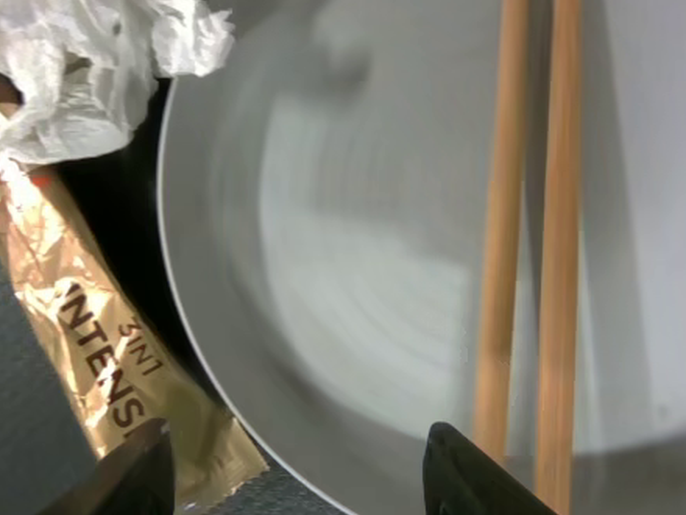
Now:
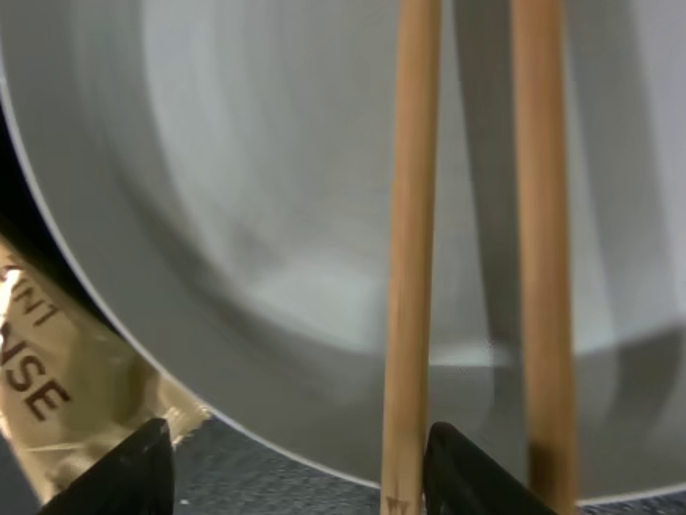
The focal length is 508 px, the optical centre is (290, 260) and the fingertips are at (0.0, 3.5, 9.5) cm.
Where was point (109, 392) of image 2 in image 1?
[190, 437]
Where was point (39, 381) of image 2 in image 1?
[138, 420]
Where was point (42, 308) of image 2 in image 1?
[151, 361]
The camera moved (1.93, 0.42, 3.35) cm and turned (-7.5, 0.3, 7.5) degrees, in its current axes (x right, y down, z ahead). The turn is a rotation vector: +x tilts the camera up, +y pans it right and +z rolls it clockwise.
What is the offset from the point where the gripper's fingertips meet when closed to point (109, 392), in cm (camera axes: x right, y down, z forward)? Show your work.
Same point in image 1: (190, 437)
Lens distortion: small
Corrected for the turn = (190, 437) rotated by (7.5, -0.3, -7.5) degrees = (210, 377)
Shift in x = 210 - 109 = 101 px
Pixels from centre = 210 - 290 = -80 px
Depth = (focal length * move right - pixels from centre * move ahead) / shift = (508 * 1.93 - (-80) * 3.35) / 101 = (980.44 - (-268)) / 101 = 1248.44 / 101 = 12.4 cm
Right of the camera = (x - centre x) * depth / focal length = (109 - 290) * 12.4 / 508 = -4.4 cm
Down from the camera = (y - centre y) * depth / focal length = (392 - 260) * 12.4 / 508 = 3.2 cm
From the fingertips = (right, down, depth) - fingertips = (-4.4, 3.2, 12.4) - (0.0, 3.5, 9.5) = (-4.4, -0.3, 2.9) cm
Between the fingers? no
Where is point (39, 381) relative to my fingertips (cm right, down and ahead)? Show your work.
Same point in image 1: (138, 420)
Lens distortion: small
Corrected for the turn = (138, 420) rotated by (7.5, -0.3, -7.5) degrees = (158, 368)
Shift in x = 158 - 39 = 119 px
Pixels from centre = 158 - 290 = -132 px
Depth = (focal length * move right - pixels from centre * move ahead) / shift = (508 * 1.93 - (-132) * 3.35) / 119 = (980.44 - (-442.2)) / 119 = 1422.64 / 119 = 12.0 cm
Right of the camera = (x - centre x) * depth / focal length = (39 - 290) * 12.0 / 508 = -5.9 cm
Down from the camera = (y - centre y) * depth / focal length = (381 - 260) * 12.0 / 508 = 2.9 cm
From the fingertips = (right, down, depth) - fingertips = (-5.9, 2.9, 12.0) - (0.0, 3.5, 9.5) = (-5.9, -0.6, 2.5) cm
Between the fingers? no
